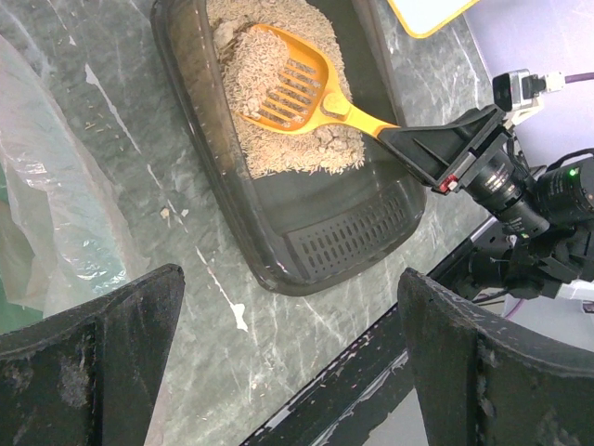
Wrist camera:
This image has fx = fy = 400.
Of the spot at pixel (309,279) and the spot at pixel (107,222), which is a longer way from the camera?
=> The spot at pixel (309,279) is the more distant one.
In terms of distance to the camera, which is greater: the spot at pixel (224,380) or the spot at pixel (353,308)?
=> The spot at pixel (353,308) is more distant.
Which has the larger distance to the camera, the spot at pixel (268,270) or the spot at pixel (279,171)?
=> My answer is the spot at pixel (279,171).
